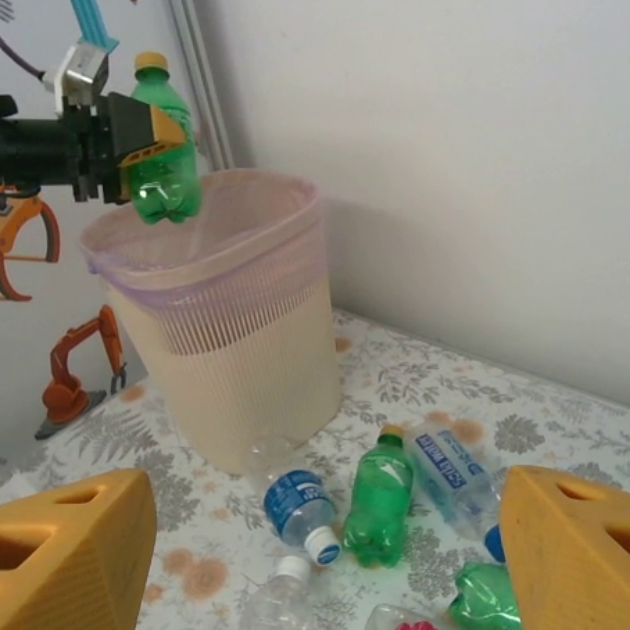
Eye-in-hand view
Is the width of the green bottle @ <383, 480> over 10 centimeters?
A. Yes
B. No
B
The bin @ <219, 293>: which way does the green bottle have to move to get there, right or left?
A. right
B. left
B
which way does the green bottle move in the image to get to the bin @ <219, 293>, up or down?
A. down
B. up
B
